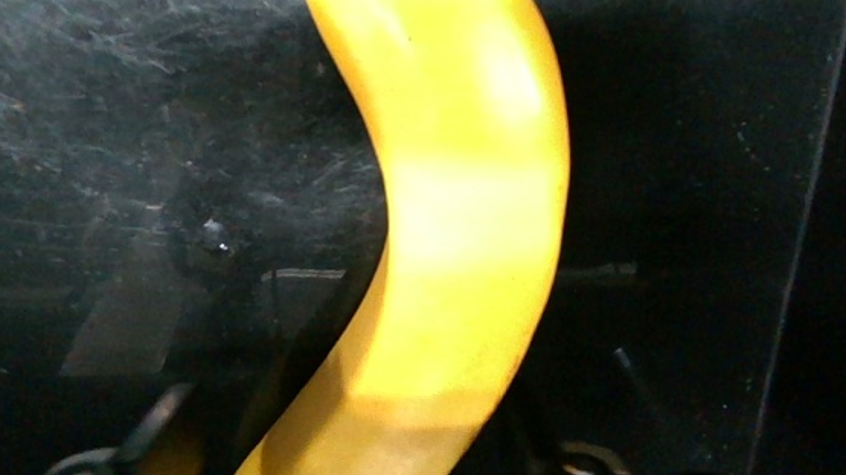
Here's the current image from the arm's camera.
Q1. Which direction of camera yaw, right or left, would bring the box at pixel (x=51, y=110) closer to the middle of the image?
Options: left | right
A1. left

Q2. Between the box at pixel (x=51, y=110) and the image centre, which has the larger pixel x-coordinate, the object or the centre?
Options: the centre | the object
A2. the centre

